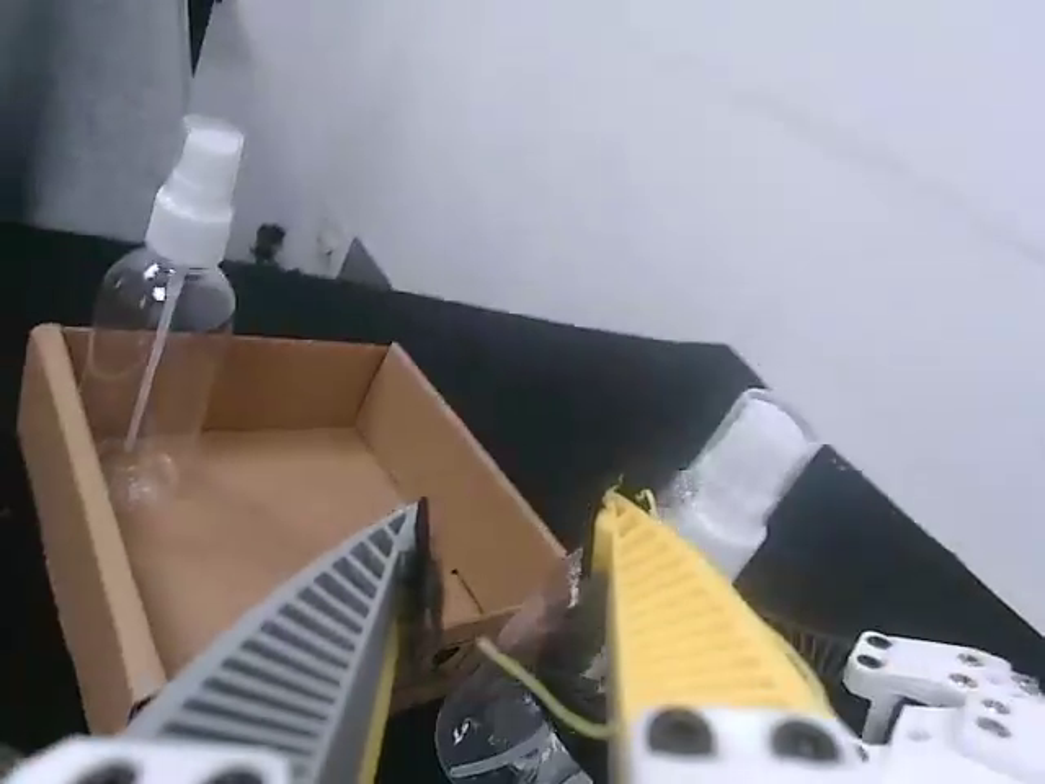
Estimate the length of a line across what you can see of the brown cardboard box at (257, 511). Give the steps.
Actual size ≈ 16.3 cm
Opposite edges: (42, 531), (512, 489)
Apparent size = √((512 - 42)² + (531 - 489)²) = 472 px
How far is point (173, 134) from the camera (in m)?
0.472
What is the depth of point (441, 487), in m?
0.320
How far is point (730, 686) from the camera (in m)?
0.084
